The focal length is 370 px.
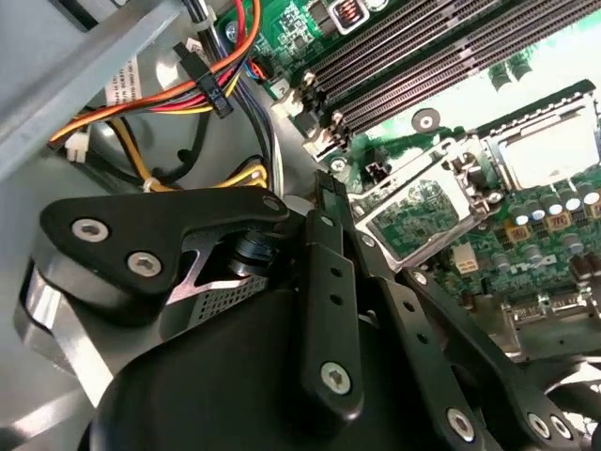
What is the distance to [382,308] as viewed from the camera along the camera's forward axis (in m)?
0.10

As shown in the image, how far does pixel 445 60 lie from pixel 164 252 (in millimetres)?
118

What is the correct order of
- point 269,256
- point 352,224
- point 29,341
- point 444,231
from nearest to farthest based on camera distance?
1. point 29,341
2. point 269,256
3. point 352,224
4. point 444,231

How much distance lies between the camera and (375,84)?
14.7 centimetres

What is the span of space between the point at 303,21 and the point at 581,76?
0.347ft

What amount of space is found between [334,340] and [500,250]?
17.5 cm

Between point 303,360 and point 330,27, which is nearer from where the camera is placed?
point 303,360

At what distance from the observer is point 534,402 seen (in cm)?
8.7

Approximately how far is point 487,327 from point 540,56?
0.515 feet

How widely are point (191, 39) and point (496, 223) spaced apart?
0.564 feet

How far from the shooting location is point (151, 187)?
13.7cm

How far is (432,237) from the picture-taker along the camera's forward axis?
0.19 meters

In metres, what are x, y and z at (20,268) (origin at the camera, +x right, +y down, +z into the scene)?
(-0.117, 0.019, 0.153)

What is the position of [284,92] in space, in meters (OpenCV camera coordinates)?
(-0.007, -0.054, 0.154)

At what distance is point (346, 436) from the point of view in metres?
0.06

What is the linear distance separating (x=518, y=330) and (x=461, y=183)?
134mm

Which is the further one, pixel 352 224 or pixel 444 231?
pixel 444 231

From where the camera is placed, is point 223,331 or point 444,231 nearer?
point 223,331

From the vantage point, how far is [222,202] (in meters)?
0.10

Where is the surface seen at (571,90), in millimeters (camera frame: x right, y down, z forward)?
(104, -51, 141)

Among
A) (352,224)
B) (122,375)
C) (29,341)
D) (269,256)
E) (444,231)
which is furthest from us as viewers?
(444,231)

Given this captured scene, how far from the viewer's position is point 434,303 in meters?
0.11

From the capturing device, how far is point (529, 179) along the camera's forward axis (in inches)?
6.47
